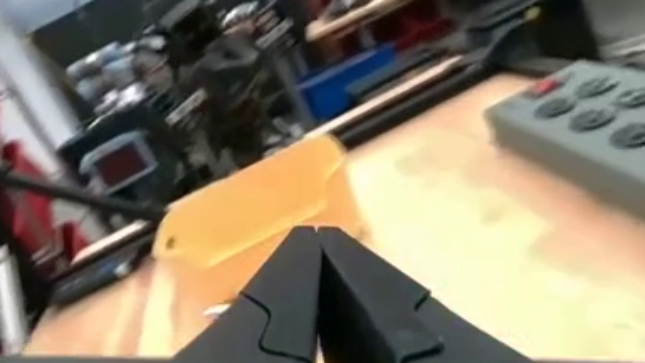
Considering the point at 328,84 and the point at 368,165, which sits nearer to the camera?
the point at 368,165

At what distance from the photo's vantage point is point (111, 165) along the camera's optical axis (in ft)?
7.24

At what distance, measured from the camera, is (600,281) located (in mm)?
352

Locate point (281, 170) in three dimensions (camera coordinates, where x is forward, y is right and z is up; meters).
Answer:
(0.637, -0.050, 0.013)

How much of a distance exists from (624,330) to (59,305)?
654 millimetres

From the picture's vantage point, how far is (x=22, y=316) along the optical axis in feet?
2.26

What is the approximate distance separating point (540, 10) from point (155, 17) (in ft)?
7.16

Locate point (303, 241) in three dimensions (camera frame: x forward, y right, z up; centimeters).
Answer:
(9.7, -0.4, -1.0)

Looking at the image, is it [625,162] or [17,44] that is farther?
[17,44]

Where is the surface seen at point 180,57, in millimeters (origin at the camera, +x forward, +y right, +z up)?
(572, -155, 134)

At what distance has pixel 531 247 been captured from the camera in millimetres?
410

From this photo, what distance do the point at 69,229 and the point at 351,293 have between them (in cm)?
192.4

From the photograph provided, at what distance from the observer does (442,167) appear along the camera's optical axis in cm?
58.8

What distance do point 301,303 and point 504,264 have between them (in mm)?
360

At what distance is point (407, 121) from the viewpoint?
75.8 cm

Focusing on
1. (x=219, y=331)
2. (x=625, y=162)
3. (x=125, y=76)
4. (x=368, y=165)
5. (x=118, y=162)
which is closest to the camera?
(x=219, y=331)

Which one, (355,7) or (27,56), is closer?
(355,7)

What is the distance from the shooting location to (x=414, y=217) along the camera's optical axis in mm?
522

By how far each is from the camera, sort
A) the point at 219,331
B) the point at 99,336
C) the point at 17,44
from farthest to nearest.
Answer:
the point at 17,44, the point at 99,336, the point at 219,331

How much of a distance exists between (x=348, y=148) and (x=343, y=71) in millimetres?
1873

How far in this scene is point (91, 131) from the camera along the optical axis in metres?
2.14

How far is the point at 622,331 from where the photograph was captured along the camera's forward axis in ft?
1.03

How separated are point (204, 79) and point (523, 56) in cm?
45.2
